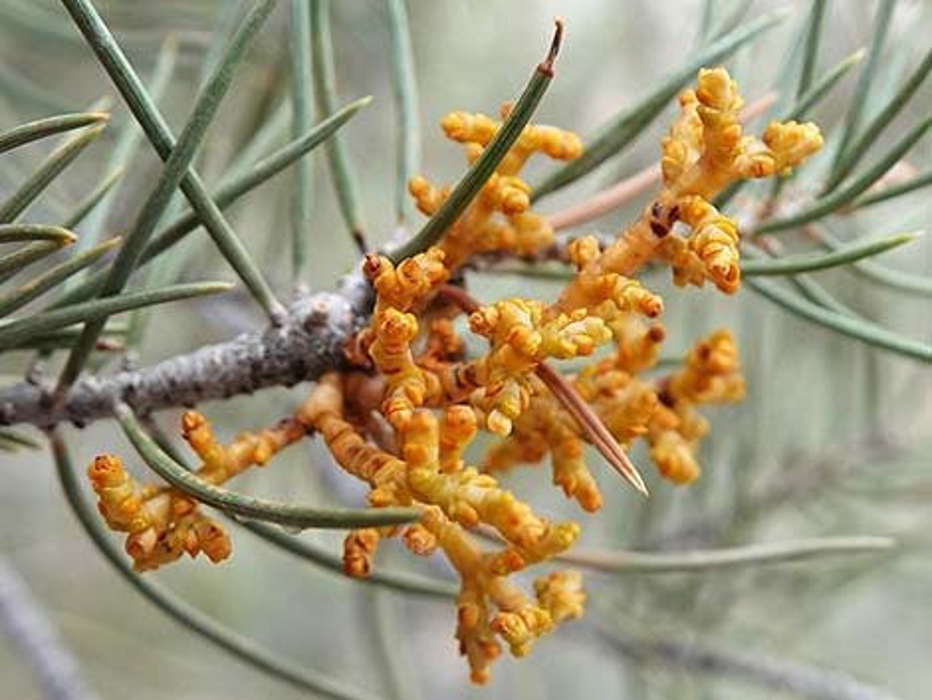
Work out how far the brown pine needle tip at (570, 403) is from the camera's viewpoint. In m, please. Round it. About 0.14m.
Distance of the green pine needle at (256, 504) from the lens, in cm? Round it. About 13cm.
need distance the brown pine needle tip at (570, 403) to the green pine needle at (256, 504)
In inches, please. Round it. About 1in.
